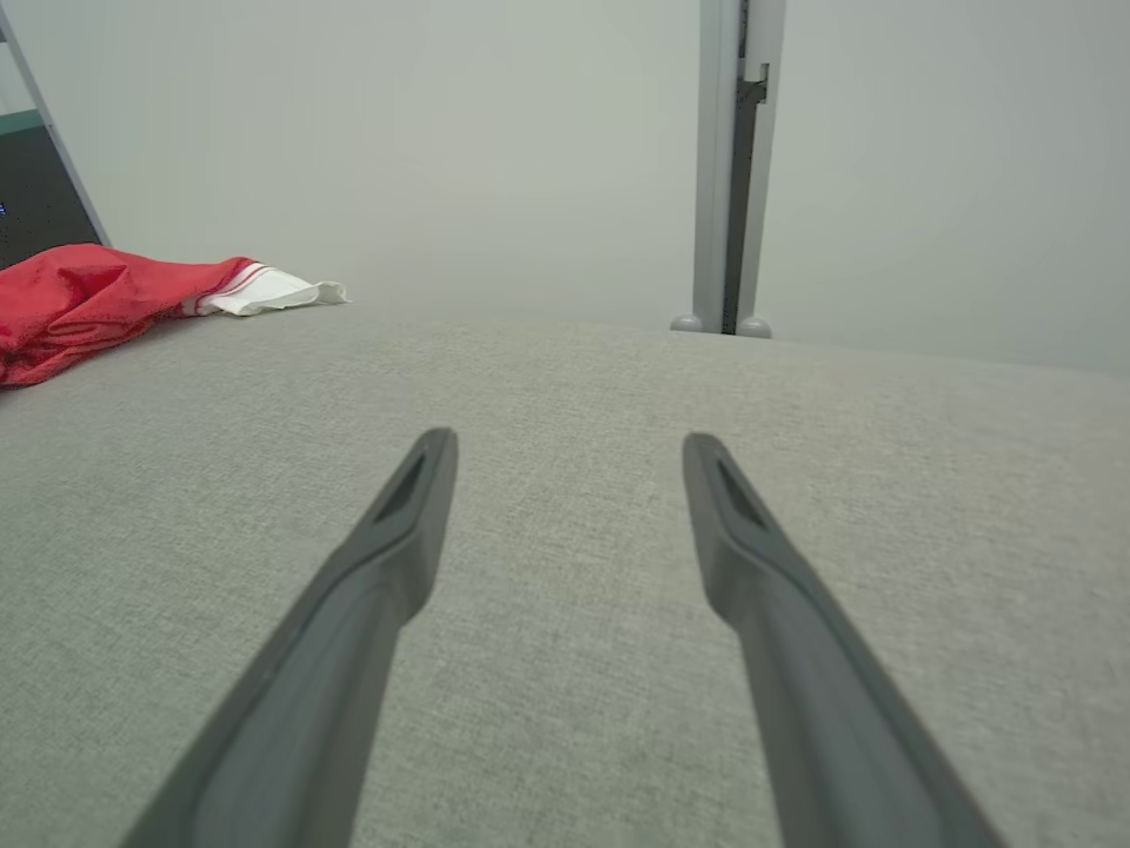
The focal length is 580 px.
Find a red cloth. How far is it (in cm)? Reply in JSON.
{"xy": [77, 298], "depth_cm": 42.2}
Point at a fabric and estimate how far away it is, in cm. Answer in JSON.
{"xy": [81, 540], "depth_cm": 25.2}
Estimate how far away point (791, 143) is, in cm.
56.3
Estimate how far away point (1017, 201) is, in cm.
51.8
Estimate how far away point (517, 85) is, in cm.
61.7
